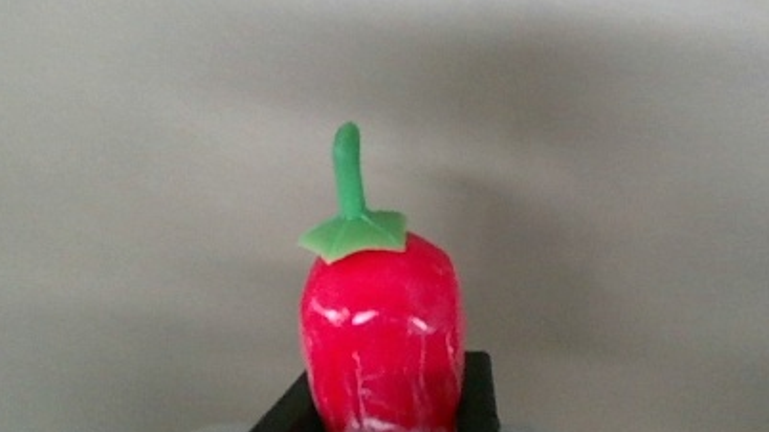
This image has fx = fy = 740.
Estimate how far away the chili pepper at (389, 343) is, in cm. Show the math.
Actual span ~ 2.9 cm
Endpoints: (301, 343), (463, 343)
Apparent span = 463 - 301 = 162 px
Distance = focal length * actual span / apparent span = 740 * 2.9 / 162 = 13.2 cm
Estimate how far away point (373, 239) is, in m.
0.14
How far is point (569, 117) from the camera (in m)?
0.22
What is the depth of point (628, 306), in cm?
23.1
